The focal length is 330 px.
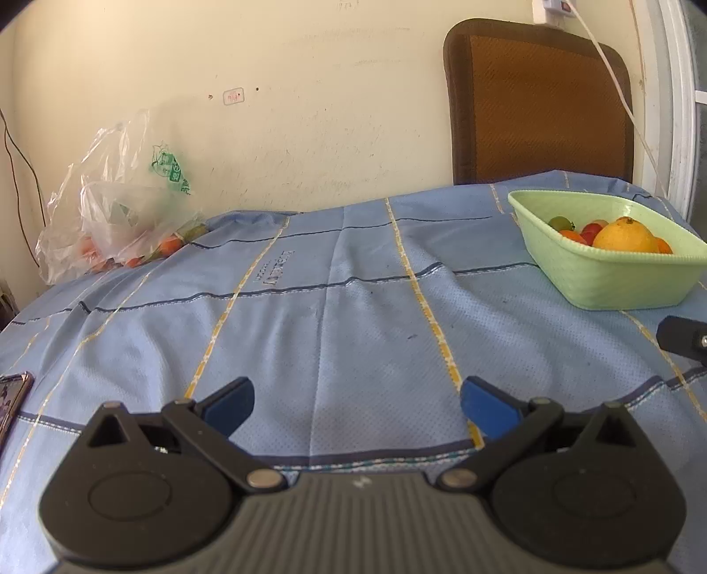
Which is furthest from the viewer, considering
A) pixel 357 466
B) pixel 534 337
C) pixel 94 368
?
pixel 94 368

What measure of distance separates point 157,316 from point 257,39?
0.417 m

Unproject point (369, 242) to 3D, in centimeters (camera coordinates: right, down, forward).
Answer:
(0.8, -6.6, 35.2)

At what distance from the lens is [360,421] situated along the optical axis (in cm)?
15.2

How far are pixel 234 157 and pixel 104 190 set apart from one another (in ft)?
0.693

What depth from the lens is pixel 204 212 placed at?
1.630ft

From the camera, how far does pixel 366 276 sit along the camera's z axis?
0.281 m

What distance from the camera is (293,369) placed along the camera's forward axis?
0.190 metres

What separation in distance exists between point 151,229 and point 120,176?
11.4 centimetres

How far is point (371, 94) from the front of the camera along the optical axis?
0.411 metres

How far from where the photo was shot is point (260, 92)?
402 millimetres

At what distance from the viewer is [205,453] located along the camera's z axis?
6.5 cm

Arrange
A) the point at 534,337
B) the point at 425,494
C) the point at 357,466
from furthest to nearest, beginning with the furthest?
the point at 534,337, the point at 357,466, the point at 425,494

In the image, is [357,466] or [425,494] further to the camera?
[357,466]

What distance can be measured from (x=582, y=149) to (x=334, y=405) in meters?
0.567

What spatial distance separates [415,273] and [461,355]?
109mm

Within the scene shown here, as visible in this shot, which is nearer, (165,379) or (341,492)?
(341,492)

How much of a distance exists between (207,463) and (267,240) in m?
0.383

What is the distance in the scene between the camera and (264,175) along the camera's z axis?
475 millimetres

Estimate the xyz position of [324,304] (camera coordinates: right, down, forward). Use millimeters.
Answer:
(-28, 1, 249)

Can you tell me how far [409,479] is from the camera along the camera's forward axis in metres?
0.061

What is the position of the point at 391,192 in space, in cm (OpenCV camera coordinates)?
(4.7, -17.4, 49.6)

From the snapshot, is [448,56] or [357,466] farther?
[448,56]
